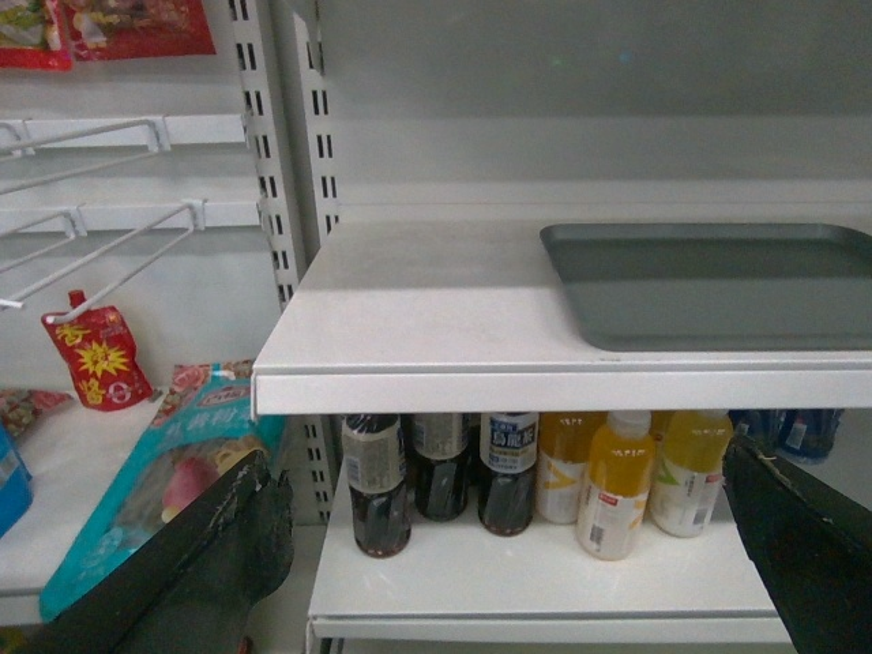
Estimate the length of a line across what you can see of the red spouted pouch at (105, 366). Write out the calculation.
Physical span ≈ 13.8 cm
Edge pixels: (80, 315), (125, 406)
Span in pixels = √((125 − 80)² + (406 − 315)²) = 102 px
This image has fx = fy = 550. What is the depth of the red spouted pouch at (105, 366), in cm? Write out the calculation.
Depth = focal length × physical span ÷ span in pixels = 550 × 13.8 ÷ 102 = 74.4 cm
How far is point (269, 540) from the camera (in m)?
0.106
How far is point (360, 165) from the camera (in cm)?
67.1
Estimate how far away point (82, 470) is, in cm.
66.8
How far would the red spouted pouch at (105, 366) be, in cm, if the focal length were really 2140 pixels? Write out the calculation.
Depth = focal length × physical span ÷ span in pixels = 2140 × 13.8 ÷ 102 = 289.5 cm
